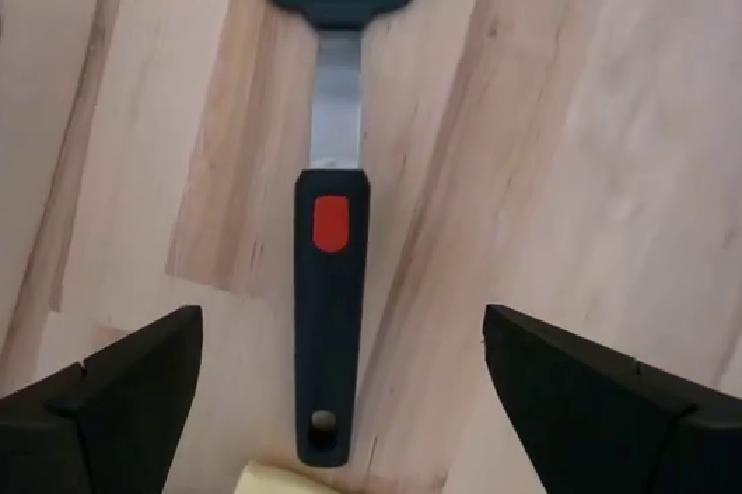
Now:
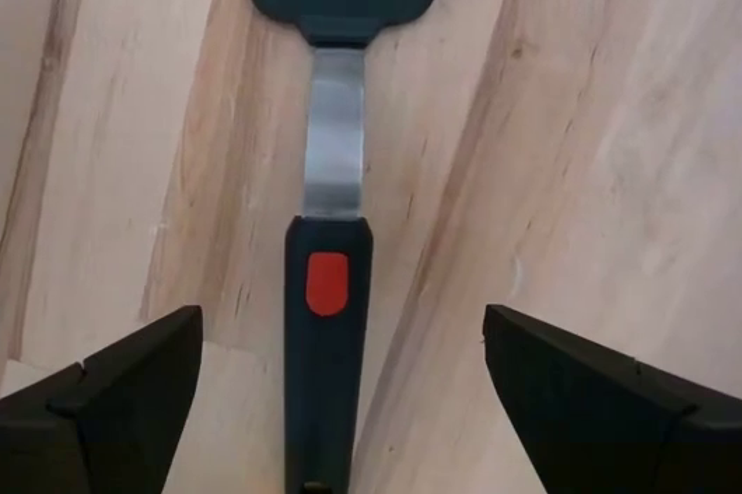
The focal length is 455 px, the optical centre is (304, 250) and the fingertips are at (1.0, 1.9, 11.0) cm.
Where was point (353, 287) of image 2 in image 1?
[353, 226]
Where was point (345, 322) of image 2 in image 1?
[347, 259]
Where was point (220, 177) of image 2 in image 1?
[237, 142]
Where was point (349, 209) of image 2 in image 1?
[350, 160]
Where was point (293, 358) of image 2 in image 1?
[302, 294]
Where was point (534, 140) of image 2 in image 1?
[510, 107]
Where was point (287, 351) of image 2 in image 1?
[297, 289]
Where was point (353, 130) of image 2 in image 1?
[352, 96]
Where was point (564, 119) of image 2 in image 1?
[536, 88]
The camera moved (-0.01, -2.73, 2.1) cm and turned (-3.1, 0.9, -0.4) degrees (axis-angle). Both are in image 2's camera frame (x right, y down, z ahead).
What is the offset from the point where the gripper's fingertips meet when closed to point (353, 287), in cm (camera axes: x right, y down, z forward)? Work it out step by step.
Same point in image 1: (353, 226)
Lens distortion: small
Without the rotation = (353, 226) rotated by (3.1, -0.9, 0.4) degrees = (346, 202)
Disparity in y = 202 - 287 = -85 px
Pixels from centre = 202 - 250 = -48 px
Depth = (focal length * move down - pixels from centre * move ahead) / disparity = (455 * (-2.73) - (-48) * 2.1) / (-85) = (-1242.15 - (-100.8)) / (-85) = -1141.35 / (-85) = 13.4 cm
Right of the camera = (x - centre x) * depth / focal length = (353 - 304) * 13.4 / 455 = 1.4 cm
Down from the camera = (y - centre y) * depth / focal length = (287 - 250) * 13.4 / 455 = 1.1 cm
From the fingertips = (right, down, depth) - fingertips = (1.4, 1.1, 13.4) - (1.0, 1.9, 11.0) = (0.4, -0.8, 2.4) cm
Would closing now pinch that exact spot? no
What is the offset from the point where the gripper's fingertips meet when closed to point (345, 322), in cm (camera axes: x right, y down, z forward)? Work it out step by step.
Same point in image 1: (347, 259)
Lens distortion: small
Without the rotation = (347, 259) rotated by (3.1, -0.9, 0.4) degrees = (340, 235)
Disparity in y = 235 - 322 = -87 px
Pixels from centre = 235 - 250 = -15 px
Depth = (focal length * move down - pixels from centre * move ahead) / disparity = (455 * (-2.73) - (-15) * 2.1) / (-87) = (-1242.15 - (-31.5)) / (-87) = -1210.65 / (-87) = 13.9 cm
Right of the camera = (x - centre x) * depth / focal length = (345 - 304) * 13.9 / 455 = 1.3 cm
Down from the camera = (y - centre y) * depth / focal length = (322 - 250) * 13.9 / 455 = 2.2 cm
From the fingertips = (right, down, depth) - fingertips = (1.3, 2.2, 13.9) - (1.0, 1.9, 11.0) = (0.3, 0.3, 2.9) cm
Would closing now pinch that exact spot? no
